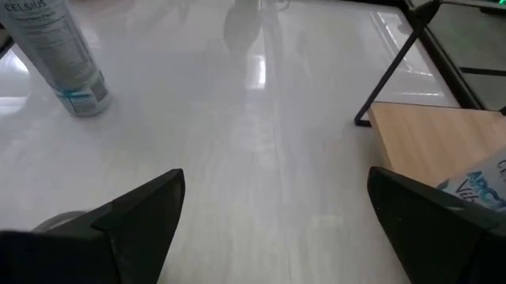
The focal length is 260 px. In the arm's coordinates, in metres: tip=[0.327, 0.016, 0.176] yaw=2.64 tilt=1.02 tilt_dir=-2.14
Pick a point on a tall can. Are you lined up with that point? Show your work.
Tall can: at (59, 55)
Spot straight below the gripper: (245, 273)
Gap right in the picture ~ -0.198 m
Gap up in the picture ~ 0.172 m
Picture right, in the arm's axes = (cos(yaw), sin(yaw)) = (cos(2.64), sin(2.64)) = (-0.877, 0.481)
Picture up, in the arm's axes = (-sin(yaw), cos(yaw)) = (-0.481, -0.877)
Move = gap right * picture right + gap up * picture up = -0.198 * (-0.877, 0.481) + 0.172 * (-0.481, -0.877) = (0.091, -0.246) m
Target = tip + move = (0.327, 0.016) + (0.091, -0.246) = (0.418, -0.230) m
Distance to move = sqrt(0.091**2 + (-0.246)**2) = 0.262 m
Lined up (within 0.02 m)? 0.262 >= 0.02, so no
